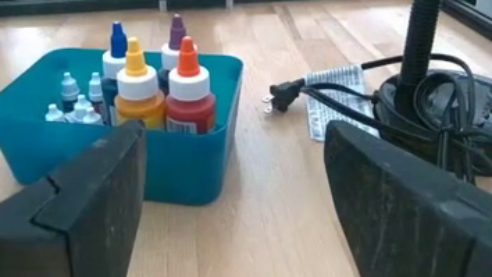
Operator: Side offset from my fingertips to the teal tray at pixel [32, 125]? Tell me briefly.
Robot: Should be 123 mm to the left.
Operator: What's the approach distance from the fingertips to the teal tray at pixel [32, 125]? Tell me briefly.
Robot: It's 185 mm.
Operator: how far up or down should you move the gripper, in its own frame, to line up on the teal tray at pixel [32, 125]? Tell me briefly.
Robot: You'd move 84 mm down.
